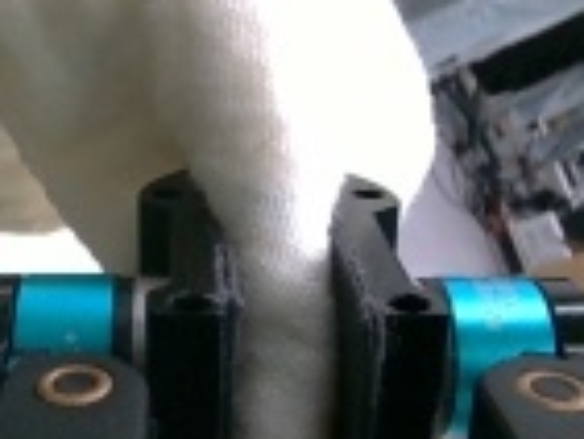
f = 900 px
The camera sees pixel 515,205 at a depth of 145 inches.
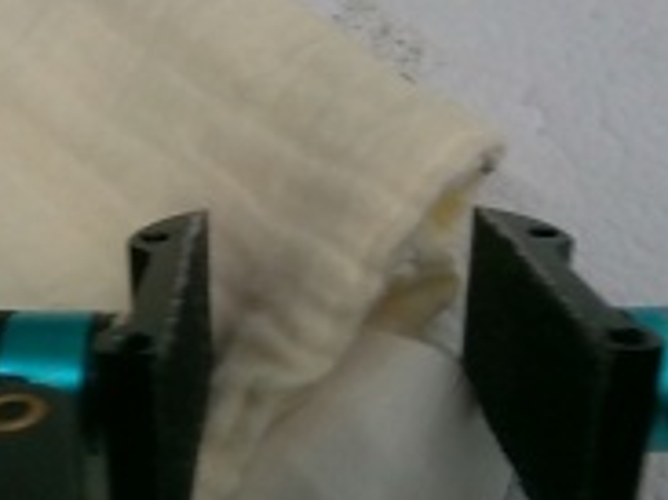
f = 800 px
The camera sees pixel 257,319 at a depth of 4 inches.
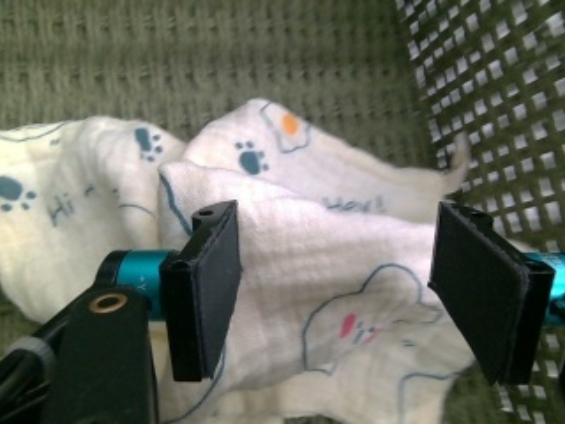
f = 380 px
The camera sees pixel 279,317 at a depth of 6 inches.
